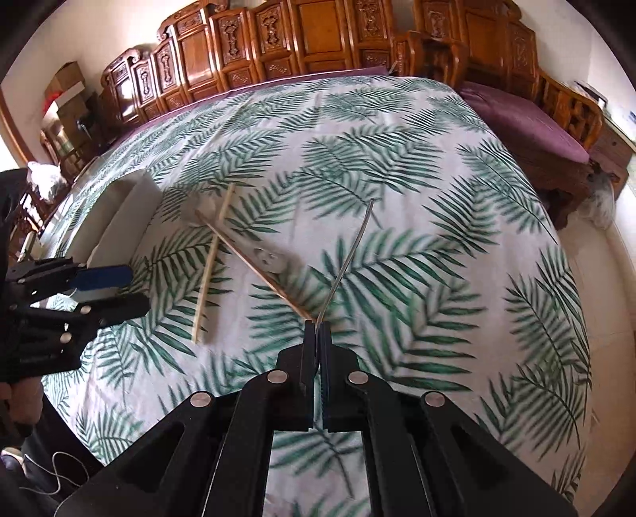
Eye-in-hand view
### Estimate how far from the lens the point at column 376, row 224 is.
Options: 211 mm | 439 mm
211 mm

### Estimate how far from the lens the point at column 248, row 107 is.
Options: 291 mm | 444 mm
444 mm

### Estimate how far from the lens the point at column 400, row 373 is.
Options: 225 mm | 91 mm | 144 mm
144 mm

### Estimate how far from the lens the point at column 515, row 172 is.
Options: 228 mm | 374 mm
228 mm

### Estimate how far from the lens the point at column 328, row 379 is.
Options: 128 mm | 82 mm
82 mm

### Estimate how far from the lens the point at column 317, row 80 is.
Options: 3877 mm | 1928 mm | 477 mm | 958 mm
477 mm

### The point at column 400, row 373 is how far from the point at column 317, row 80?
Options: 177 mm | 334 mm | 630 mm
630 mm

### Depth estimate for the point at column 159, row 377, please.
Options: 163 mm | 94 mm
163 mm

